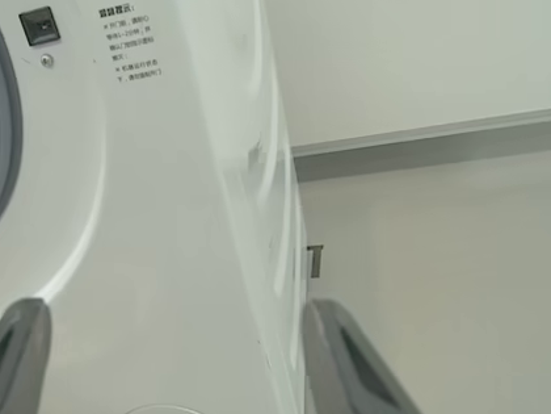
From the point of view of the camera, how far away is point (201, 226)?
468 mm

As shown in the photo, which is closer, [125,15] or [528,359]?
[125,15]

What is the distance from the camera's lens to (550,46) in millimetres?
1002

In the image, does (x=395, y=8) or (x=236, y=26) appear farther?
(x=395, y=8)

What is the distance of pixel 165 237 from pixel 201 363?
126mm

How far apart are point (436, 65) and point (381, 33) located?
0.094 m

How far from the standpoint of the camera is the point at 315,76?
1022 mm

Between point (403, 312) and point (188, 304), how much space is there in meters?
0.410

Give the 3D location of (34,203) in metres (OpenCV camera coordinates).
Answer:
(-0.186, -0.006, 0.482)

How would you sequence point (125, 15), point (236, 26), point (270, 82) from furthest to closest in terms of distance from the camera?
point (270, 82)
point (236, 26)
point (125, 15)

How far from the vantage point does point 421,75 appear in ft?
3.364

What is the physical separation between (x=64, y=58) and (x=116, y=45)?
46mm

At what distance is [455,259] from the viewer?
919 mm

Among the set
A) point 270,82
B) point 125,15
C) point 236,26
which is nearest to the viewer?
point 125,15

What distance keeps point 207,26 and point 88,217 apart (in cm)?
15.9

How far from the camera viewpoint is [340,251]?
3.231 feet

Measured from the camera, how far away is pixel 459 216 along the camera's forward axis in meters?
1.012

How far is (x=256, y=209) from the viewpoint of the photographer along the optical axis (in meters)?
0.554

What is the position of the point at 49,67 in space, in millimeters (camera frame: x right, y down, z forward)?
(-153, -95, 433)

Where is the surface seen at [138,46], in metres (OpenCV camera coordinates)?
(-0.086, -0.099, 0.409)

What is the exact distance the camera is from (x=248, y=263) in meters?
0.497
